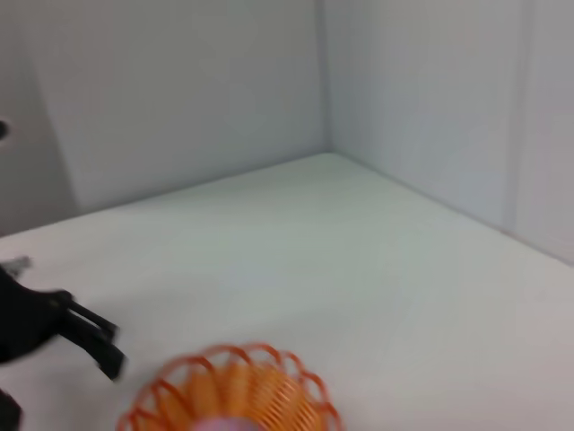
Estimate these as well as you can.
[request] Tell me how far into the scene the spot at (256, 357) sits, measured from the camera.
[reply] 42.8 cm
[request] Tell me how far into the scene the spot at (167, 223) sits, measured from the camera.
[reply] 70.5 cm
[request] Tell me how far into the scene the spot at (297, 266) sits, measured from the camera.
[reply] 56.0 cm
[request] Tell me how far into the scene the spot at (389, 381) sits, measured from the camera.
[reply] 39.3 cm
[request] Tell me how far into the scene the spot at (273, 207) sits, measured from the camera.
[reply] 70.4 cm
